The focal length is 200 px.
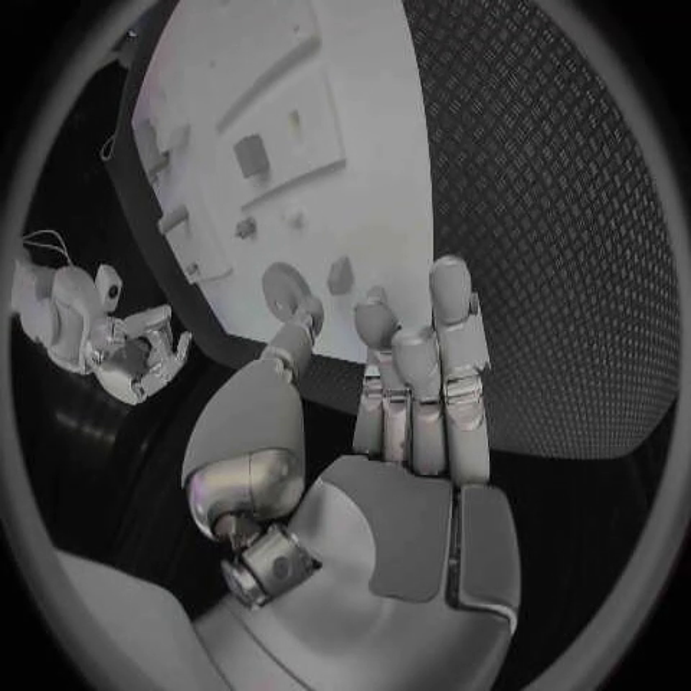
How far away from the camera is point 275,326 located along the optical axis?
0.849 feet

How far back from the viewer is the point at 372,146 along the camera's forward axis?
0.323ft

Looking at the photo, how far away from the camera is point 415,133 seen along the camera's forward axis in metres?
0.085

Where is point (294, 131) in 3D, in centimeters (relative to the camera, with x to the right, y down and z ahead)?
(-3.5, -11.2, 9.7)

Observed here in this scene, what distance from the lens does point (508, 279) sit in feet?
0.396

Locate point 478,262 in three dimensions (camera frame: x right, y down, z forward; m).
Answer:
(0.099, -0.051, 0.126)

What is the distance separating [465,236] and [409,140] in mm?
67

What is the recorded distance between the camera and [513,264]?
0.369 ft

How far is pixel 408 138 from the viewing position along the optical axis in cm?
8.9

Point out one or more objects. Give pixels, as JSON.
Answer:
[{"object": "disc", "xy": [284, 288]}]

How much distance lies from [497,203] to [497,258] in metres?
0.033

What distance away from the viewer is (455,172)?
0.325 ft

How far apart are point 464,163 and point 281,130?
12.1 centimetres

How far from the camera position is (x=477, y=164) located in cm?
9.0

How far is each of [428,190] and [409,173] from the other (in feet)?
0.047
